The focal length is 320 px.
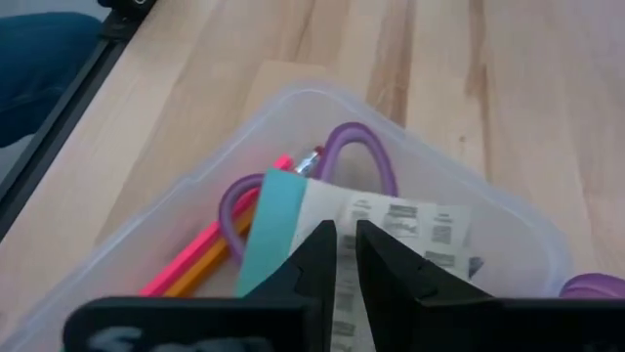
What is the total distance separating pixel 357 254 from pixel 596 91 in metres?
0.196

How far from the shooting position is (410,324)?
0.060 m

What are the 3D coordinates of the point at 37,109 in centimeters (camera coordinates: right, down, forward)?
(-40.2, -9.9, 45.4)

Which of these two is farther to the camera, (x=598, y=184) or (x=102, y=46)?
(x=102, y=46)

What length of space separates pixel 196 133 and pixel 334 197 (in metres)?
0.103

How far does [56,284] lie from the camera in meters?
0.141

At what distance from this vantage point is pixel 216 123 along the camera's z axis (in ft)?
0.586

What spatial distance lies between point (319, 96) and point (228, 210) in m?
0.090

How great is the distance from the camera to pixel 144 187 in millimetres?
162

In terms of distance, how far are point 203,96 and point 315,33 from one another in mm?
85

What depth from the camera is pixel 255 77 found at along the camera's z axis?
0.633 feet

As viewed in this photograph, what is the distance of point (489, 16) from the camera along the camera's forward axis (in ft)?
0.712

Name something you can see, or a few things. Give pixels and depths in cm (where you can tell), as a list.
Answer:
- orange pencil (200, 269): 13.5 cm
- clear plastic box (508, 220)
- printed card (410, 230): 10.6 cm

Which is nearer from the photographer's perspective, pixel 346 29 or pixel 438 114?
pixel 438 114

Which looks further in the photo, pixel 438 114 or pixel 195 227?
pixel 438 114

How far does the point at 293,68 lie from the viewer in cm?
19.6

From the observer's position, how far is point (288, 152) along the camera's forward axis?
17.1cm

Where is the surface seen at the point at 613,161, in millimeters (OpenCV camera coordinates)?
(161, -8, 168)
